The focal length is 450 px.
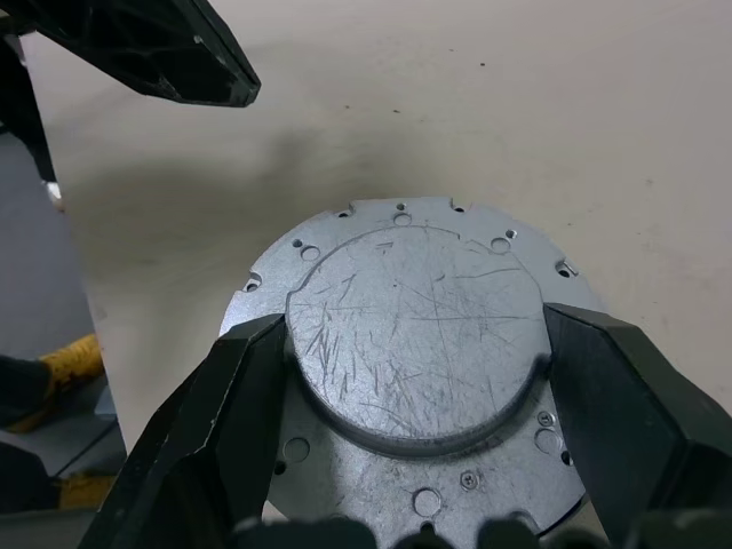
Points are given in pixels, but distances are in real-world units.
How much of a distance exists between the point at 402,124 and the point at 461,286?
11.7cm

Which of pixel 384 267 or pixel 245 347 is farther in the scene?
pixel 384 267

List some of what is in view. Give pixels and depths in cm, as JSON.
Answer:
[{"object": "round grey metal lid", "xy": [414, 313], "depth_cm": 9.6}]

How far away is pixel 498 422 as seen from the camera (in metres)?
0.086

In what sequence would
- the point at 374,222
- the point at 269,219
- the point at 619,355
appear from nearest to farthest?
the point at 619,355 < the point at 374,222 < the point at 269,219

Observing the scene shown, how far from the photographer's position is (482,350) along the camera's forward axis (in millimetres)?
92

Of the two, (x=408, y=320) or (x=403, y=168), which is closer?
(x=408, y=320)

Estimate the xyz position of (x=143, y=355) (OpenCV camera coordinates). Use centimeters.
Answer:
(-7.0, 2.6, 14.4)

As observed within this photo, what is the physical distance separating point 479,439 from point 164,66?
0.111 metres

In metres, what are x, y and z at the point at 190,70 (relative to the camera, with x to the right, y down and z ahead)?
(-0.042, -0.050, 0.109)

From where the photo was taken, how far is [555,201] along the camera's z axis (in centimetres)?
16.2

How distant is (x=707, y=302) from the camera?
5.31 inches

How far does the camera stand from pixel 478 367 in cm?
9.0

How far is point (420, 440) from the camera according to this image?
82mm

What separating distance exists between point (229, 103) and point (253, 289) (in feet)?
0.163

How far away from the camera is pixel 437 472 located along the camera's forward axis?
0.084 meters

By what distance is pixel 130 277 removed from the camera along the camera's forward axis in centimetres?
16.3

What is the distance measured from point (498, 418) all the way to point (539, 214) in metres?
0.096
